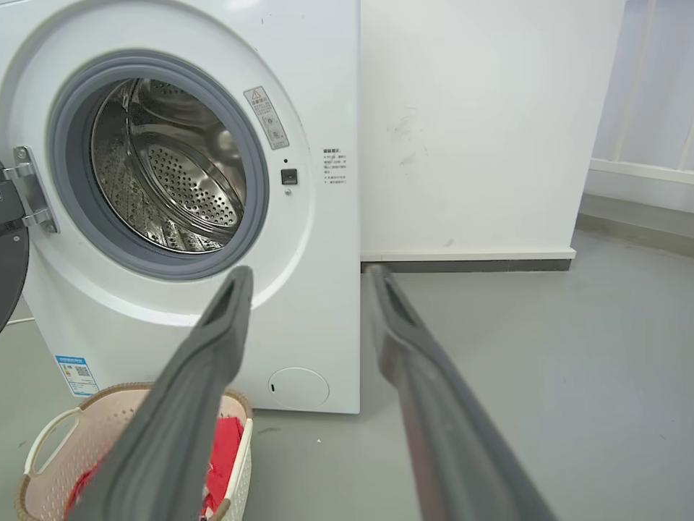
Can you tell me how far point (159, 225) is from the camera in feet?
2.732

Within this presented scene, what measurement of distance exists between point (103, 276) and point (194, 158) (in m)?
0.400

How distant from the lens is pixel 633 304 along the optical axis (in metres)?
1.048

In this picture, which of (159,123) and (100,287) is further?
(159,123)

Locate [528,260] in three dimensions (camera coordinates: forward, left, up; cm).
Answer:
(119.1, -56.2, 0.2)

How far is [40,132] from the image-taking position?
1.534 ft

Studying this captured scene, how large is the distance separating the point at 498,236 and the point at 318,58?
0.913 metres

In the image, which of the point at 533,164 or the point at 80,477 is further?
the point at 533,164

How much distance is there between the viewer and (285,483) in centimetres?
59.6

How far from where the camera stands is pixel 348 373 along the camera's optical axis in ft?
2.097

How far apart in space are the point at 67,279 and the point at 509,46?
3.653 ft

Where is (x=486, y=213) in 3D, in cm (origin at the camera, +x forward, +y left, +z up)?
(112.8, -41.4, 14.4)

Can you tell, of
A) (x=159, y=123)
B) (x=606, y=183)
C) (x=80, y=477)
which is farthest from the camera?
(x=606, y=183)

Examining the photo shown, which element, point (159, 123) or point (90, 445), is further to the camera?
point (159, 123)

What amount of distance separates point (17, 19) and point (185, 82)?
228mm

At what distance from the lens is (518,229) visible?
1150 mm

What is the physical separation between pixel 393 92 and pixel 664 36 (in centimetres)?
98.4

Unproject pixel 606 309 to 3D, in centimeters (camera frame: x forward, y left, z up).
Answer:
(103.2, -69.1, -13.1)

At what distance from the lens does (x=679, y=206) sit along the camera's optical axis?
1447mm

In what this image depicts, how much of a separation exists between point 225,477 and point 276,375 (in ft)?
0.604

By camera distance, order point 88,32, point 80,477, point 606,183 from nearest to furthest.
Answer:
point 88,32, point 80,477, point 606,183

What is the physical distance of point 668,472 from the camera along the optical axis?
0.622 metres

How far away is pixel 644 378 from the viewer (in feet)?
2.661
